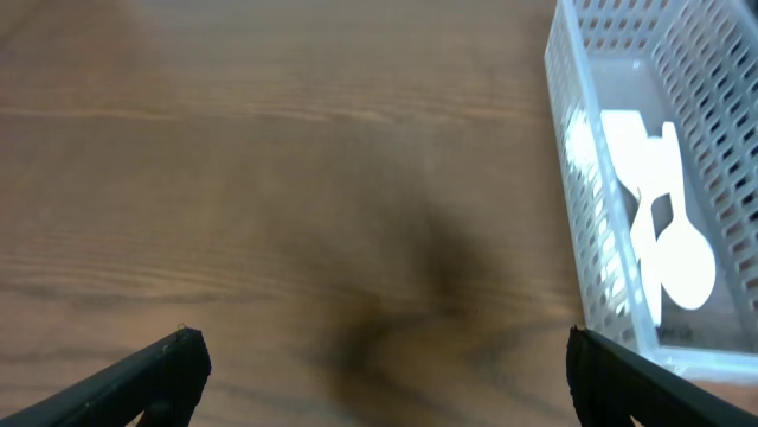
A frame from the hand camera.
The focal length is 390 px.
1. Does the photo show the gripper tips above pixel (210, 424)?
Yes.
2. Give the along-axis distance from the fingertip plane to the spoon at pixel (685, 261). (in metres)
About 0.163 m.
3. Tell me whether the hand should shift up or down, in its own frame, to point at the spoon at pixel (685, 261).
It's down in the gripper's frame.
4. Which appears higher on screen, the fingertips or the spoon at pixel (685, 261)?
In the photo, the spoon at pixel (685, 261) appears higher than the fingertips.
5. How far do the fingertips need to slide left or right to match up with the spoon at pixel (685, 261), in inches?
Approximately 8.7 in to the right.
